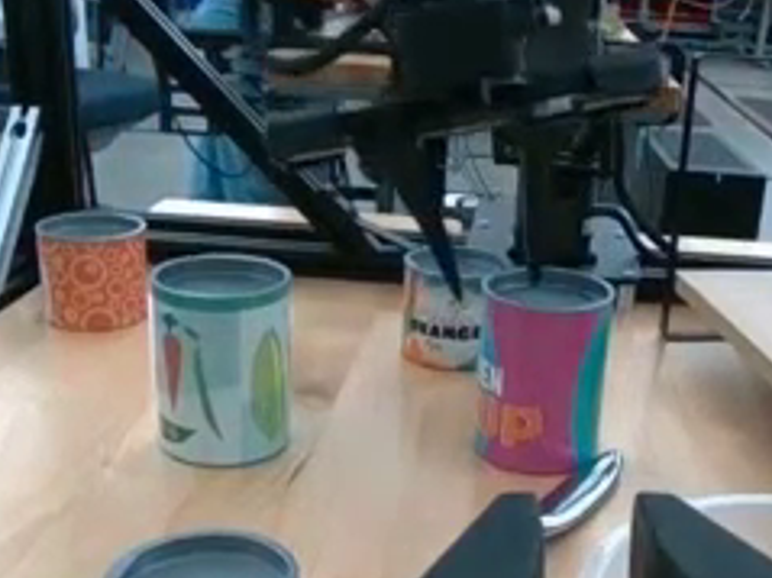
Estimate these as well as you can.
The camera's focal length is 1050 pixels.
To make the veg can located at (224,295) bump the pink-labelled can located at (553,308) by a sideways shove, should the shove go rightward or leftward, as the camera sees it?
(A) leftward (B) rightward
(B) rightward
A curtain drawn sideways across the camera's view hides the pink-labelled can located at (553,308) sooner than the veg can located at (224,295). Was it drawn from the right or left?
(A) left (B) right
(B) right
